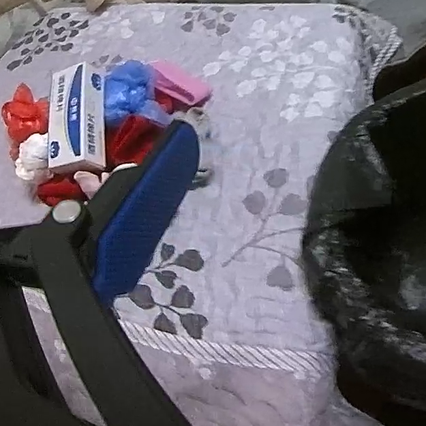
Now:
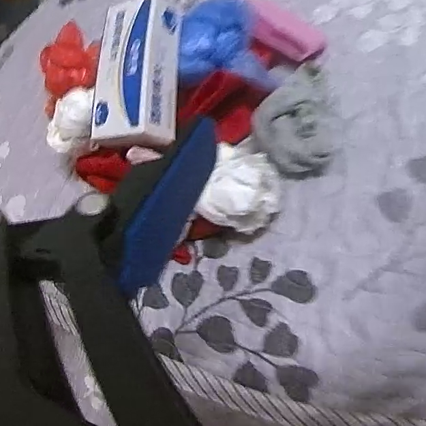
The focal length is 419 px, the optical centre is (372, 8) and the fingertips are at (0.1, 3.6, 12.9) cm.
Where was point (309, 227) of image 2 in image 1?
[198, 220]
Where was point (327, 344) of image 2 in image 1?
[212, 297]
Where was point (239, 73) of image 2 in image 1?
[147, 117]
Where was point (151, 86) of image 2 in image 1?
[87, 128]
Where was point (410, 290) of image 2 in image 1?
[265, 258]
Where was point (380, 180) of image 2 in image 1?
[246, 186]
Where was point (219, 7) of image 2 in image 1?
[130, 70]
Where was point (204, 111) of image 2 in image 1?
[125, 145]
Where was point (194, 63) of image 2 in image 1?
[115, 111]
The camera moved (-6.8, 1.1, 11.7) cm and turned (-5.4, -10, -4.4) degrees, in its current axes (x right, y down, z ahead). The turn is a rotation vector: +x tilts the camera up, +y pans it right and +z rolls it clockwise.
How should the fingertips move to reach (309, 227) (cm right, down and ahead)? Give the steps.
Same point in image 1: (198, 220)
Lens distortion: too large to triangulate
Depth ≈ 22.9 cm
Right of the camera ≈ -3.9 cm
Down from the camera ≈ 13.4 cm
From the fingertips = (right, down, depth) - fingertips = (-3.9, 13.4, 22.9) - (0.1, 3.6, 12.9) = (-4.0, 9.8, 10.0) cm
Is that point where the fingertips would close? no
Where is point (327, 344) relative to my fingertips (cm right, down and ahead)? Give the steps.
Same point in image 1: (212, 297)
Lens distortion: noticeable, but triangulation still works here
With the camera's turn undone = (212, 297) rotated by (5.4, 10, 4.4) degrees = (280, 221)
Disparity in y = 221 - 344 = -123 px
Pixels from centre = 221 - 8 = 213 px
Depth = (focal length · move down - pixels from centre · move ahead) / disparity = (419 · 1.1 - 213 · 11.7) / (-123) = (460.9 - 2492.1) / (-123) = -2031.2 / (-123) = 16.5 cm
Right of the camera ≈ -2.4 cm
Down from the camera ≈ 17.6 cm
From the fingertips = (right, down, depth) - fingertips = (-2.4, 17.6, 16.5) - (0.1, 3.6, 12.9) = (-2.5, 14.0, 3.6) cm
Is that point where the fingertips would close? no
